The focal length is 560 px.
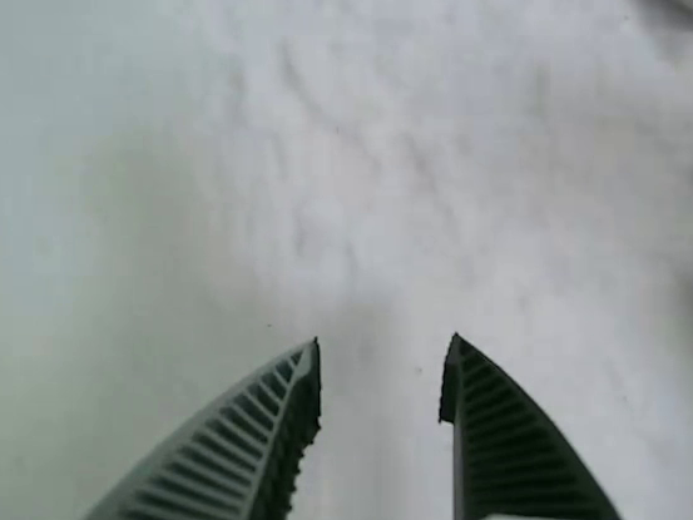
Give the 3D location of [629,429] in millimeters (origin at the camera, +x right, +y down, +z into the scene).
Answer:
(71, 43, 142)

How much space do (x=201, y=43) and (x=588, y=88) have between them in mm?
124

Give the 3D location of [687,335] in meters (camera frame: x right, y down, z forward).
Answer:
(0.085, 0.019, 0.140)

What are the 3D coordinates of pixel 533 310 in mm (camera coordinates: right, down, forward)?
(50, 13, 152)

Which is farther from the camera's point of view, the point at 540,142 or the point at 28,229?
the point at 28,229

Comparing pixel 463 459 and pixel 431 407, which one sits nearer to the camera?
pixel 463 459

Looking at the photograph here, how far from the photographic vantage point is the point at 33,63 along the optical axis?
0.216m

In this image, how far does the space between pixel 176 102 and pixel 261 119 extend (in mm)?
34

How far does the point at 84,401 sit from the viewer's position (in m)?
0.195

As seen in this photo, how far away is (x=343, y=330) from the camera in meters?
0.168

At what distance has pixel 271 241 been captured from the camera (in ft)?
0.584

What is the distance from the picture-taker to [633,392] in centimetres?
14.3

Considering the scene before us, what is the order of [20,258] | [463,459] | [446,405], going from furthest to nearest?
[20,258] > [446,405] > [463,459]

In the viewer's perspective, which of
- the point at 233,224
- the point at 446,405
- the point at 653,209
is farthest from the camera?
the point at 233,224

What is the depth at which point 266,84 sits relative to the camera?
18.3 cm

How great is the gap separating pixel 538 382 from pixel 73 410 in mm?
153

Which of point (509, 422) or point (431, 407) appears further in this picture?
point (431, 407)

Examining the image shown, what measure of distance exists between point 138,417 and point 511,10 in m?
0.170

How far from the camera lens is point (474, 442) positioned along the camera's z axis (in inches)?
3.71

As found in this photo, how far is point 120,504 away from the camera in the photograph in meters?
0.081

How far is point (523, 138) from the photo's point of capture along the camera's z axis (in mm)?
156

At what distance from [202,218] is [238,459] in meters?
0.111

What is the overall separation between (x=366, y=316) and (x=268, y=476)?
80 millimetres
